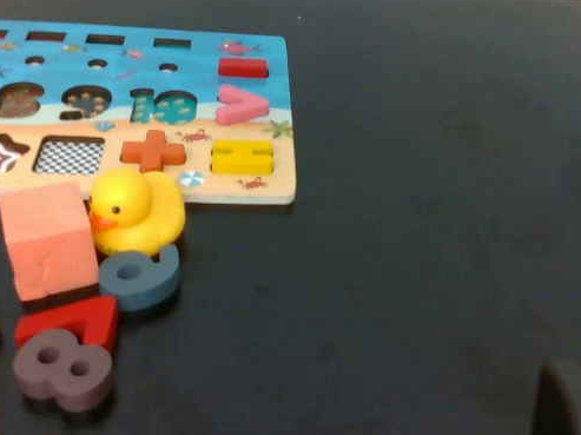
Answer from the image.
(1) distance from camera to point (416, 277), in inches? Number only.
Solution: 12.5
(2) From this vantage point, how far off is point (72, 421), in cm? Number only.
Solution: 25.3
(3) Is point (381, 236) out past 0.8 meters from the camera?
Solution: no
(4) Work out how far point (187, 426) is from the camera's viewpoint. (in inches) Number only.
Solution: 10.1
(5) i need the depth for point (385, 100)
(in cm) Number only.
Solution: 42.1
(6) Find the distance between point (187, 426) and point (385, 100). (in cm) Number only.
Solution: 23.8
